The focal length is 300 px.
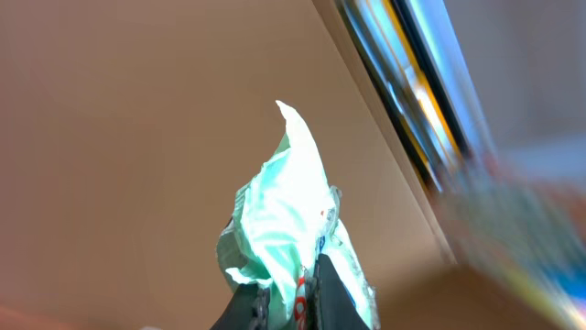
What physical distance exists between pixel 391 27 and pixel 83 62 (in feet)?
8.384

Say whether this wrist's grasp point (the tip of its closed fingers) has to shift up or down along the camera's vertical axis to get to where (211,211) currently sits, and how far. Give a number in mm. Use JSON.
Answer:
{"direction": "down", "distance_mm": 59}

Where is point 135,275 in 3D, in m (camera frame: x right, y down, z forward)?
(-0.318, 0.221, 0.594)

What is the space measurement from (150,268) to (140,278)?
0.030 metres

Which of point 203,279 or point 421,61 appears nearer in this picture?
point 203,279

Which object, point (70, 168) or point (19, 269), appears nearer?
point (70, 168)

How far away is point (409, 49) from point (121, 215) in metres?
2.742

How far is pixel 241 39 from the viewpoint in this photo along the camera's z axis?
501 mm

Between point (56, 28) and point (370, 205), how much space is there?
0.712m

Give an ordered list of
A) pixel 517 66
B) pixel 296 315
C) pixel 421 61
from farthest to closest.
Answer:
pixel 421 61 > pixel 517 66 > pixel 296 315

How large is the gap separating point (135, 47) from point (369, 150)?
51.5 centimetres

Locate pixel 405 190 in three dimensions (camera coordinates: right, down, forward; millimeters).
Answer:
(307, 68, 818)

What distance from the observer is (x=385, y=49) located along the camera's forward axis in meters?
2.560

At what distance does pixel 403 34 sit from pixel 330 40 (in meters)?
2.335

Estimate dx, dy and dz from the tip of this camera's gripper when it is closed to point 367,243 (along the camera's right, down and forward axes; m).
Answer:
(0.210, 0.187, 0.747)

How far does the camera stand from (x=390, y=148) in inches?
28.94

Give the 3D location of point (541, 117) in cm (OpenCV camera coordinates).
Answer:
(200.4, -38.5, 237.5)

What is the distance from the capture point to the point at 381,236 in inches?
33.72

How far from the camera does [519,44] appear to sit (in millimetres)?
2223

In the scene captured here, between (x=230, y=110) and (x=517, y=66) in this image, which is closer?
(x=230, y=110)

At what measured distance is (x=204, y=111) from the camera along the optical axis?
51.8 centimetres

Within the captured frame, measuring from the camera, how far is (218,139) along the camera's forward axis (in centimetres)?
54.8

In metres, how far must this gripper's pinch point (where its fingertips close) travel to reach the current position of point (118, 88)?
0.470

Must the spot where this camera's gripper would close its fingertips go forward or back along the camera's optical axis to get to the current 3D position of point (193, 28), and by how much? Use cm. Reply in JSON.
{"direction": "forward", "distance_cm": 36.9}

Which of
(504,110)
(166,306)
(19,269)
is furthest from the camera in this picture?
(504,110)

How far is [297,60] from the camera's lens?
1.814ft

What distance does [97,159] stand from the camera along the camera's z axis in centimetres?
47.8
